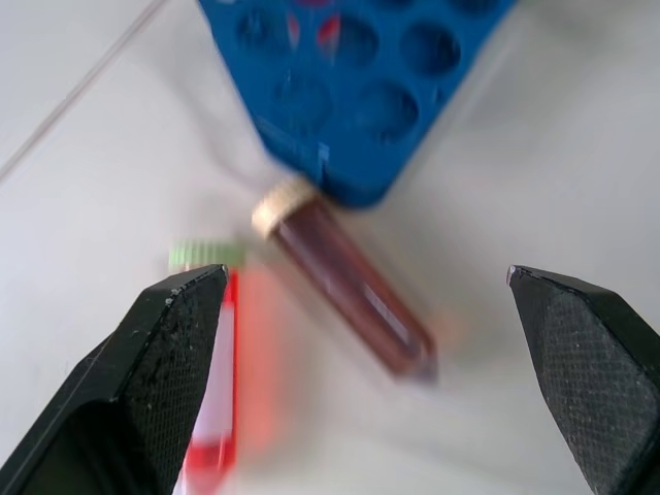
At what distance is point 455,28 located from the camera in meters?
0.179

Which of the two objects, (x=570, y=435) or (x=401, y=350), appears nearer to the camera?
(x=570, y=435)

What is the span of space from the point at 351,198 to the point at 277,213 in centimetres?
3.7

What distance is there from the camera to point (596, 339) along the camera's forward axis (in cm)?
6.8

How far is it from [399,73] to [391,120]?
0.79 inches

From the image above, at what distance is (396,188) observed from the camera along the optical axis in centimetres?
21.1

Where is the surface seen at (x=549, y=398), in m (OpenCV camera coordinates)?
(0.046, 0.031, 0.084)

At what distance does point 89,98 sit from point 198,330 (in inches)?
7.87

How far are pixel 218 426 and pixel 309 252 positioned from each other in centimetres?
8.4

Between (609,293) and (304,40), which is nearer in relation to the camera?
(609,293)

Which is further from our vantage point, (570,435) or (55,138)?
(55,138)

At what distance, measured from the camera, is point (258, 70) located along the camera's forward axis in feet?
0.582

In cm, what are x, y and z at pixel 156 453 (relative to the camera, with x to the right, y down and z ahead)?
(-2.8, 3.2, 6.3)

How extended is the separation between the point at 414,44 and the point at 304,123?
6.3cm

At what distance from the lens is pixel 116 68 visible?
0.220 metres

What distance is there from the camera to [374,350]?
0.182 meters

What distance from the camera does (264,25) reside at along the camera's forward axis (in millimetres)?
181

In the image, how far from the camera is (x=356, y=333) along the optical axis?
186 mm

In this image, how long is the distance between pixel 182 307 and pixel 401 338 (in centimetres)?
12.2

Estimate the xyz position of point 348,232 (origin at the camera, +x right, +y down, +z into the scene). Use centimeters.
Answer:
(0.8, -0.8, 20.8)

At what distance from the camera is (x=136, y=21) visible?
224mm
